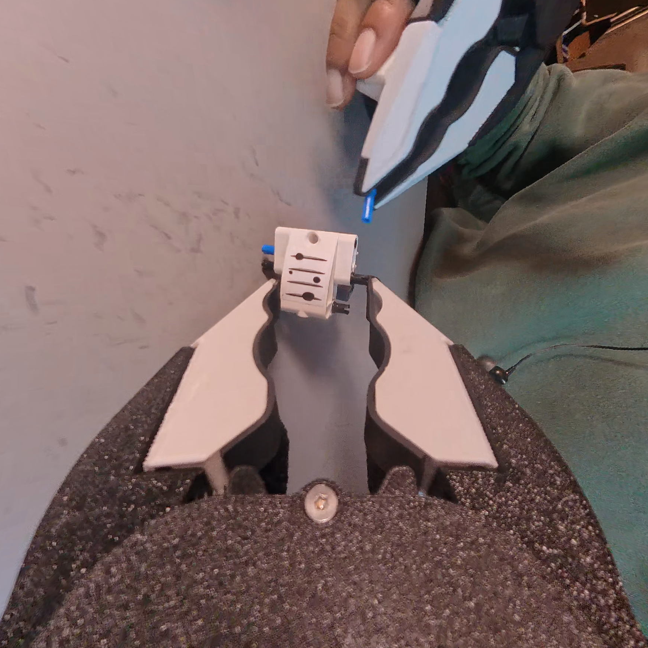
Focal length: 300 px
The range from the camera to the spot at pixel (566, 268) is 21.1 cm.
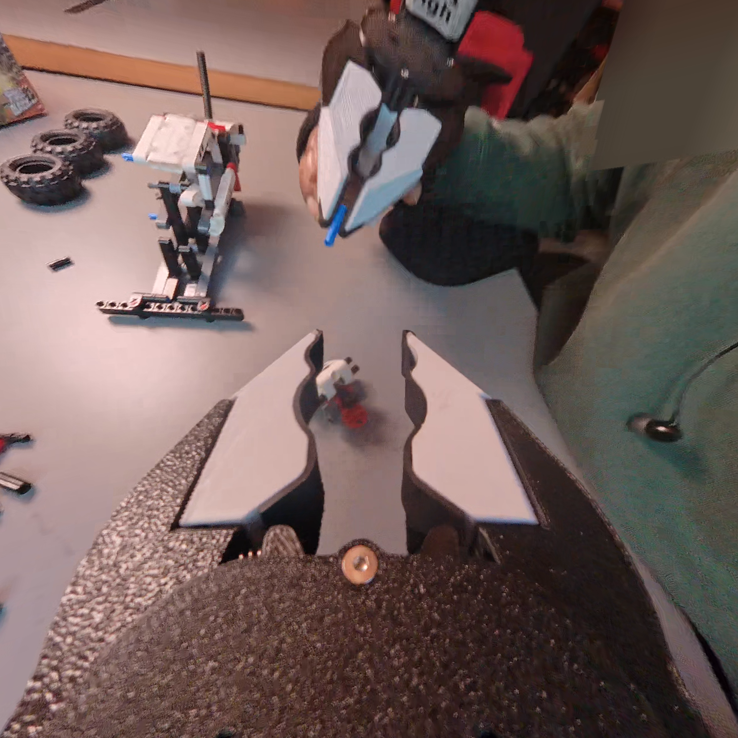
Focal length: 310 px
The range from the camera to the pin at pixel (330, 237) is 15.8 cm.
